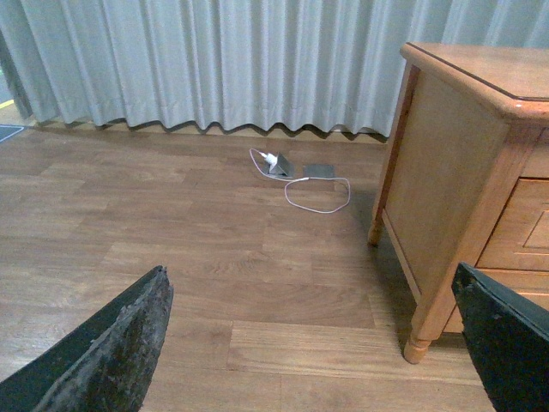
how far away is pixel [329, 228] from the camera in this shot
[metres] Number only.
1.060
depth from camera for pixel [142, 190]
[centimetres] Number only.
120.4
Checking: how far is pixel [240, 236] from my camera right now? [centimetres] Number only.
101.1
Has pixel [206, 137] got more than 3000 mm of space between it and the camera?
nope
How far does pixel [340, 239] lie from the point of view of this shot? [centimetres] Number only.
101.7
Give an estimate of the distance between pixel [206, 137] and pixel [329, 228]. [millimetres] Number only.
859
